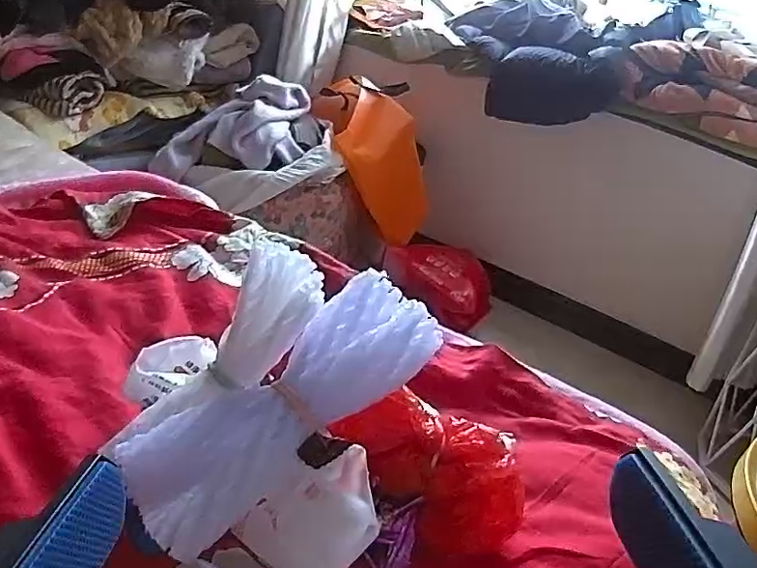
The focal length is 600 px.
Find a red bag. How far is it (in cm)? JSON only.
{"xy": [442, 276], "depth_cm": 159.3}
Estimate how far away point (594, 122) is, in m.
1.444
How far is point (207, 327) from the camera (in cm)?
47.6
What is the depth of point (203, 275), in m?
0.545
